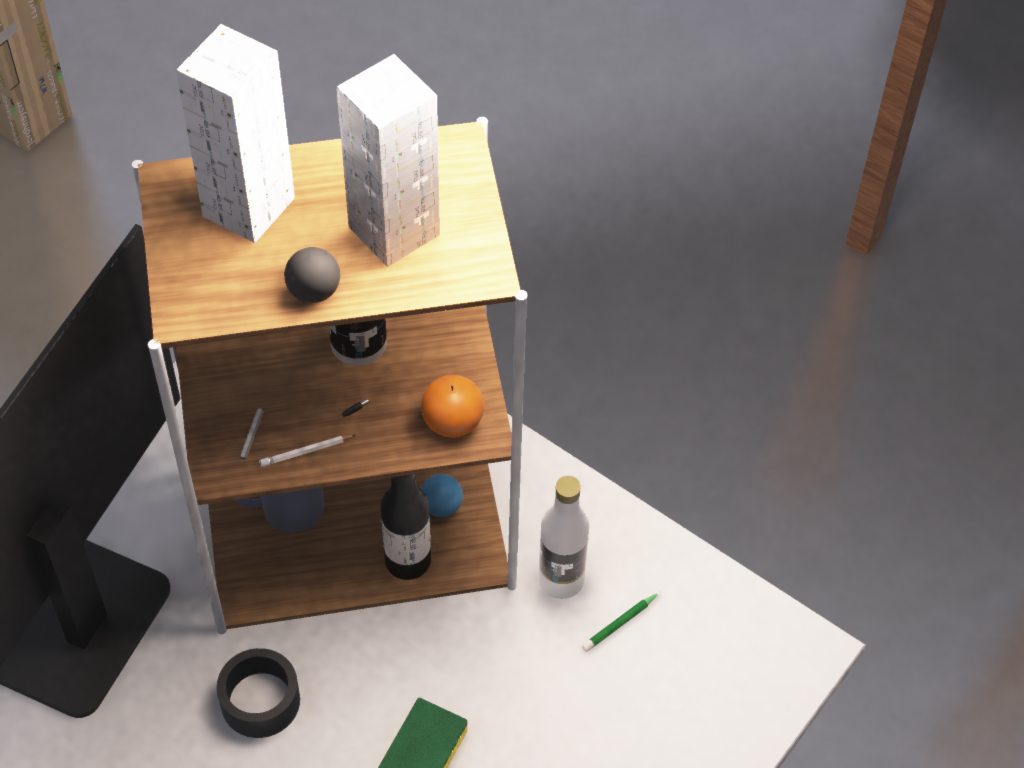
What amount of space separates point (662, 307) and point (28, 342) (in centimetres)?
121.9

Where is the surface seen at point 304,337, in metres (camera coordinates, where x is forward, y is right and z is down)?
(2.347, -0.250, -0.056)

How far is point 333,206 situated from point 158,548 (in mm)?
686

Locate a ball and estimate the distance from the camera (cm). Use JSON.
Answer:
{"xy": [312, 275], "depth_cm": 194.8}

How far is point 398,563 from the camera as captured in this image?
2482 mm

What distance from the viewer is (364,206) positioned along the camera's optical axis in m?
1.978

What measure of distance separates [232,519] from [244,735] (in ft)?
0.996

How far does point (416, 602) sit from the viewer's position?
2.508m

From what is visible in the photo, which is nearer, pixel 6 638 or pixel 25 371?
pixel 6 638

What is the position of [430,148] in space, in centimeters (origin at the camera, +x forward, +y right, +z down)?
(192.0, -8.0, -23.2)

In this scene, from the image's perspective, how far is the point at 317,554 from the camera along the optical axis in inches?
99.78

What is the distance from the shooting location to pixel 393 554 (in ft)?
8.100

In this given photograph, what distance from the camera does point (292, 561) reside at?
2528 millimetres

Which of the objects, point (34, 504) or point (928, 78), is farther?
point (928, 78)

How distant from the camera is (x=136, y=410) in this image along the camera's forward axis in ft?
7.876

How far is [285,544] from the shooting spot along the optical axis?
8.340 feet

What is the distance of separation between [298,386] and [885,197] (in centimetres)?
176.9

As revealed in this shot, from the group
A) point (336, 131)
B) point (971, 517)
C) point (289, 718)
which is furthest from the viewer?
point (336, 131)
